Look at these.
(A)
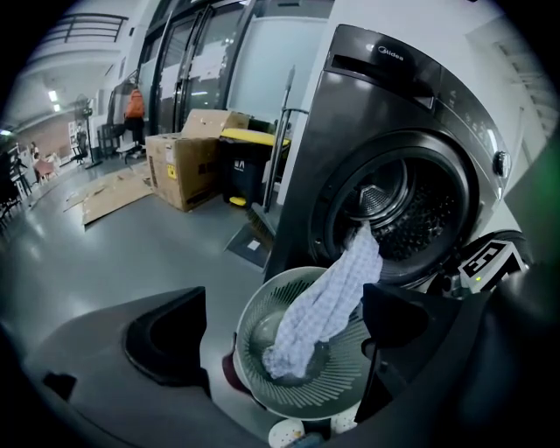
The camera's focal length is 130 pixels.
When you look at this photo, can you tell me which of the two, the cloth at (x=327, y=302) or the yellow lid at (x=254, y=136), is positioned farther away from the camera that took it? The yellow lid.
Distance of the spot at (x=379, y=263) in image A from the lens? 338 mm.
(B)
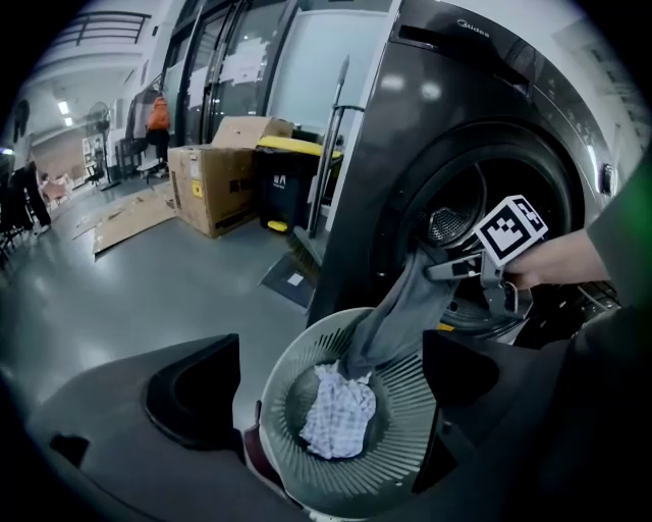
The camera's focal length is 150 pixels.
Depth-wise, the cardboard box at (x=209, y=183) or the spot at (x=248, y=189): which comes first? The cardboard box at (x=209, y=183).
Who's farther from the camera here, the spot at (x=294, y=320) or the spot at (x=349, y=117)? The spot at (x=349, y=117).
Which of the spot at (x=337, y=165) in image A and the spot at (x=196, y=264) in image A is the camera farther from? The spot at (x=196, y=264) in image A.
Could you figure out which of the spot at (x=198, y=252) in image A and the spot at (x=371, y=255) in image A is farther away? The spot at (x=198, y=252) in image A.
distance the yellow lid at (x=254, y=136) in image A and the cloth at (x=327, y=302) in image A 829 mm.
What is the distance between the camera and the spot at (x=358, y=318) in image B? 297 mm.
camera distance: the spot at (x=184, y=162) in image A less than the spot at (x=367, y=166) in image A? No.
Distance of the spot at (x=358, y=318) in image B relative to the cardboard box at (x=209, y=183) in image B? 862 mm.
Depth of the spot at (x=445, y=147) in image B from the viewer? 142 mm.
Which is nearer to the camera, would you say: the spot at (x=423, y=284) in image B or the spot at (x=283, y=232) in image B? The spot at (x=423, y=284) in image B.
